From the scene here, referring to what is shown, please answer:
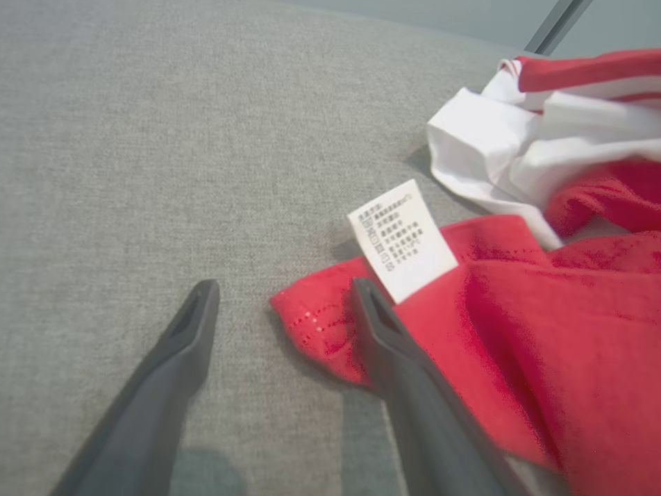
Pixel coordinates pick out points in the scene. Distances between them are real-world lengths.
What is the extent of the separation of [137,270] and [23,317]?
0.032 m

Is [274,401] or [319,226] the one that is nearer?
[274,401]

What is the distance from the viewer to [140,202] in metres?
0.113

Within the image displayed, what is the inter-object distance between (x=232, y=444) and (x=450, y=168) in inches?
5.07

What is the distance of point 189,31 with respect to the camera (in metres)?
0.188

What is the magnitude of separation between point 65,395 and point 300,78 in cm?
17.4

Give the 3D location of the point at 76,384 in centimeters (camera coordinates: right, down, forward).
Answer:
(-6.5, 3.5, 8.1)

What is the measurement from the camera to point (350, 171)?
5.92 inches

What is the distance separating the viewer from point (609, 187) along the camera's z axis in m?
0.129

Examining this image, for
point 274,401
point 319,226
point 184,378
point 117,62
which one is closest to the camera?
point 184,378

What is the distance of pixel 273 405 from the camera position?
0.306 feet

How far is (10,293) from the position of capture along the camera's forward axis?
8.6 centimetres

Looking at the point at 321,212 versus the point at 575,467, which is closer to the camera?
the point at 575,467

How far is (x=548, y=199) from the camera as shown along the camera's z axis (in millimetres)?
145

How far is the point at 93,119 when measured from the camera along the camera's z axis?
0.421ft

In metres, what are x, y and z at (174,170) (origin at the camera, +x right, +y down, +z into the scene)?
(-0.059, -0.029, 0.125)

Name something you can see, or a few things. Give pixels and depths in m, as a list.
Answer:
- garment (575, 333): 0.097 m
- white care label (401, 239): 0.112 m
- white panel (486, 151): 0.138 m
